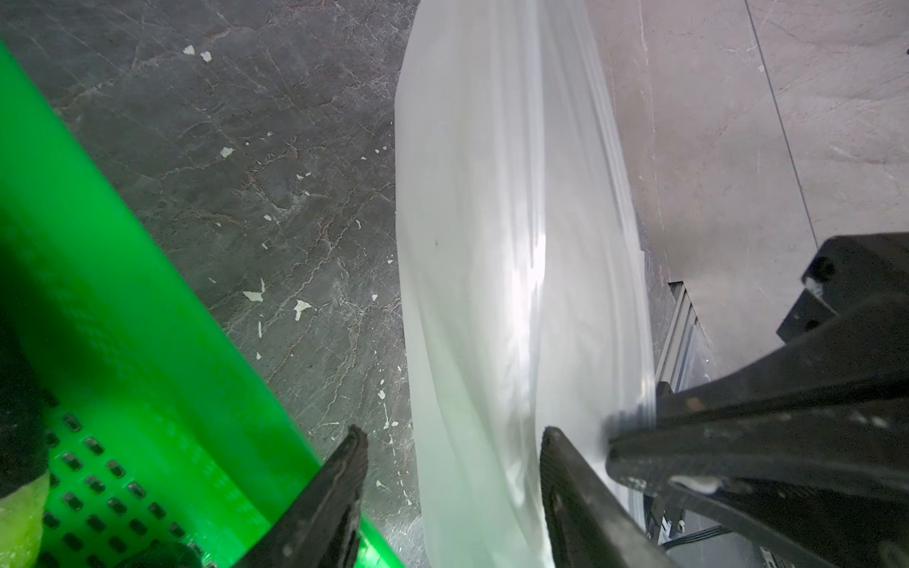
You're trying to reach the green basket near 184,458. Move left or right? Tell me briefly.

To reach the green basket near 184,458, the hand has to go left.

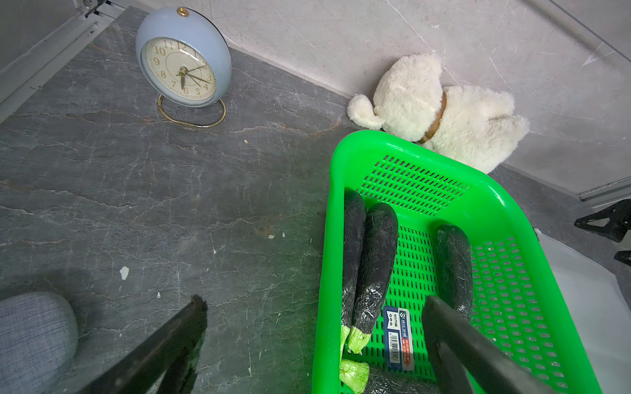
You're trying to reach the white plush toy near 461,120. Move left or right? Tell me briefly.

To reach the white plush toy near 461,120, the hand has to go right.

